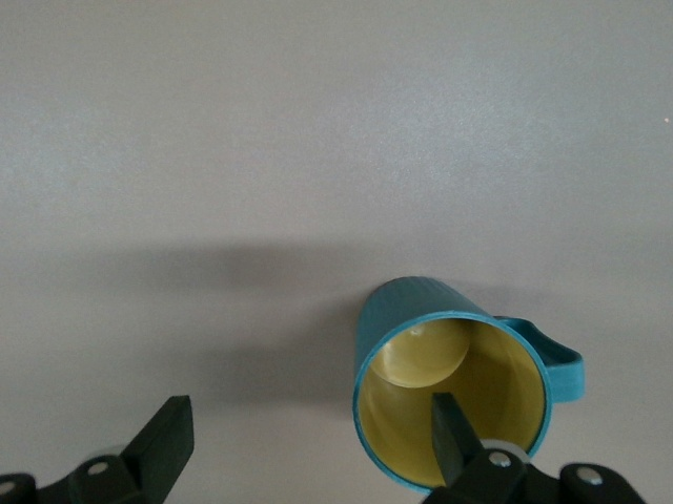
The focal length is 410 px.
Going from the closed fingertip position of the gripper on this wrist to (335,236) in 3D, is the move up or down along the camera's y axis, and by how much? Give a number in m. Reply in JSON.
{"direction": "up", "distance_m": 0.070}

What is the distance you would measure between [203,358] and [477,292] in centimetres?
18.2

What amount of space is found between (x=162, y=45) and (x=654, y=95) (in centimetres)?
29.1

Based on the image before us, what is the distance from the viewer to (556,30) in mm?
233

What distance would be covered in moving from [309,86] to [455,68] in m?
0.087

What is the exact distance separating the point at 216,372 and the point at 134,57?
0.203 metres

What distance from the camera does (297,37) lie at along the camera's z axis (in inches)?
9.38

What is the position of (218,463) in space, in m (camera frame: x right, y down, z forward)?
(-0.083, 0.144, 0.276)

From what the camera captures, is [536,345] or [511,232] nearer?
[536,345]

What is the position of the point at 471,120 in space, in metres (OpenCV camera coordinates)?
(0.079, -0.079, 0.241)

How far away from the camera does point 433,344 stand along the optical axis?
0.255 m

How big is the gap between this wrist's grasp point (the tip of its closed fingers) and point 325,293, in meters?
0.100

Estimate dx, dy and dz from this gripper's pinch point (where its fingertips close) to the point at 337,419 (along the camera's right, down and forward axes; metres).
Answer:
(0.009, 0.050, 0.105)

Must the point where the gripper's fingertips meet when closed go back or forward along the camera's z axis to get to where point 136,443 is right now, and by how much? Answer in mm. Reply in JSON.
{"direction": "back", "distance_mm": 47}

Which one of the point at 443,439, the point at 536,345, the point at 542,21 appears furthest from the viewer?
the point at 542,21

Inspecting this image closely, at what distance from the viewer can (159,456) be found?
122mm

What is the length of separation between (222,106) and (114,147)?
0.240ft

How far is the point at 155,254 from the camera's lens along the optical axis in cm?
25.8

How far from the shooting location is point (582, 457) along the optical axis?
266 millimetres

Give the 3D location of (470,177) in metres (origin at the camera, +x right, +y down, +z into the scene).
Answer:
(0.079, -0.046, 0.245)

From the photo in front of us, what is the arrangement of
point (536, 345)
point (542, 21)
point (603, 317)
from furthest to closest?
point (603, 317), point (542, 21), point (536, 345)

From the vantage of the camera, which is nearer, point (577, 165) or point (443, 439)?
point (443, 439)

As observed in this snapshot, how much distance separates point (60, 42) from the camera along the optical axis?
0.244 metres

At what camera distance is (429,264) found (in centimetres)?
25.3

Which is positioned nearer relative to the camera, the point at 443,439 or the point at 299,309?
the point at 443,439

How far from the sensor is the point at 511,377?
0.196 meters

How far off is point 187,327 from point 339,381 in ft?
0.344
